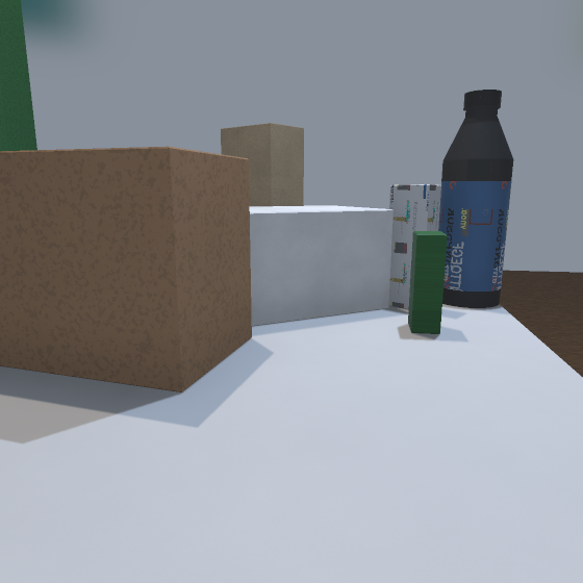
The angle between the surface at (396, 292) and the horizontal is 90°.
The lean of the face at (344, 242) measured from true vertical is 0°.
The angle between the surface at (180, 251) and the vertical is 0°.
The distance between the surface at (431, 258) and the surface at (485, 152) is 127 mm.
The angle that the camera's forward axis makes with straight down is 78°.
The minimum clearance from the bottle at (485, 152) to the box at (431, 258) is 68 mm.
